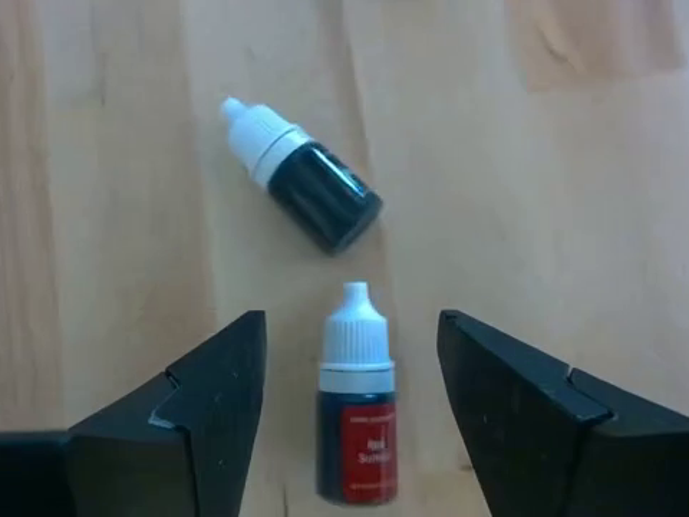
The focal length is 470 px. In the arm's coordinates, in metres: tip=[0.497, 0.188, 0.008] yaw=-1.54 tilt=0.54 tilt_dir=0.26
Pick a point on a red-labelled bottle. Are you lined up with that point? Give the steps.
Red-labelled bottle: pixel (355, 405)
Spot straight below the gripper: (362, 337)
Error right in the picture ≈ -0.001 m
Error up in the picture ≈ -0.014 m
Picture right, in the arm's axes = (cos(yaw), sin(yaw)) = (cos(-1.54), sin(-1.54)) = (0.031, -1.000)
Picture up, in the arm's axes = (-sin(yaw), cos(yaw)) = (1.000, 0.031)
Move = error right × picture right + error up × picture up = -0.001 × (0.031, -1.000) + (-0.014) × (1.000, 0.031) = (-0.014, 0.001) m
Target = tip + move = (0.497, 0.188) + (-0.014, 0.001) = (0.483, 0.189) m
Length of the move = √((-0.014)² + 0.001²) = 0.014 m
Lined up (within 0.02 m)? 0.014 < 0.02, so yes
